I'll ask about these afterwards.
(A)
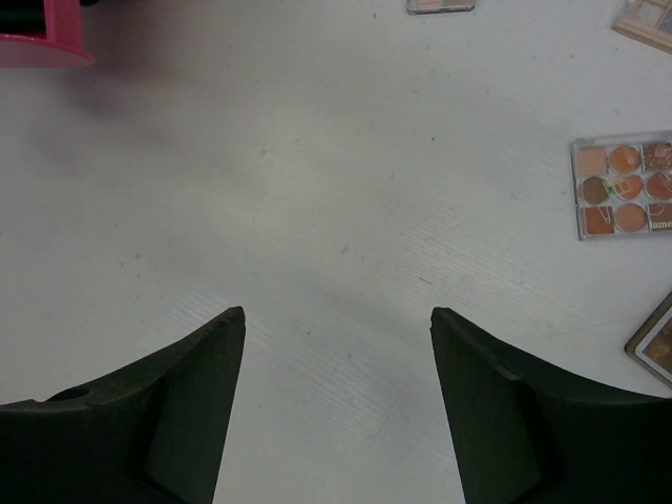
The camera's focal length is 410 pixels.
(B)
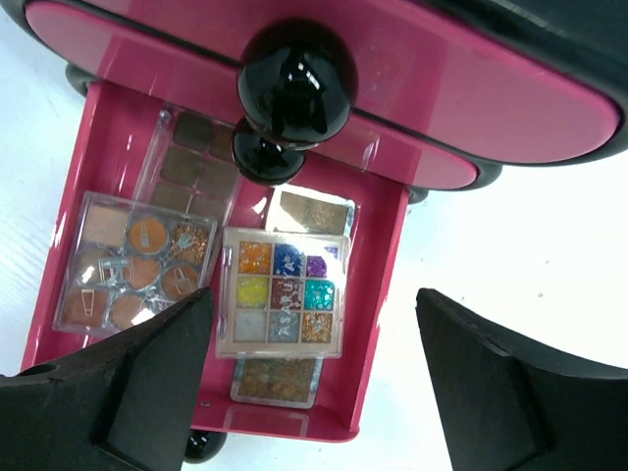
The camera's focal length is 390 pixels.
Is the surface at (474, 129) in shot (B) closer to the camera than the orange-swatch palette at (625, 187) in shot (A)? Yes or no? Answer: Yes
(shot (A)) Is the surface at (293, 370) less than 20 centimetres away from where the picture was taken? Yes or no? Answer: No
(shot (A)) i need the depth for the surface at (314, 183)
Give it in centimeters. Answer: 31.6 centimetres
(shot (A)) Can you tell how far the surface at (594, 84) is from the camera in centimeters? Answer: 29.2 centimetres
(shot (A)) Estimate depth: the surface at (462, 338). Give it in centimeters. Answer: 11.1 centimetres
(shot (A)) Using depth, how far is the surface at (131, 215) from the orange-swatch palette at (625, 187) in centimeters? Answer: 37.1 centimetres
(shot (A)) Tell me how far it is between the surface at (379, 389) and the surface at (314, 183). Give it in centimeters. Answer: 15.9 centimetres
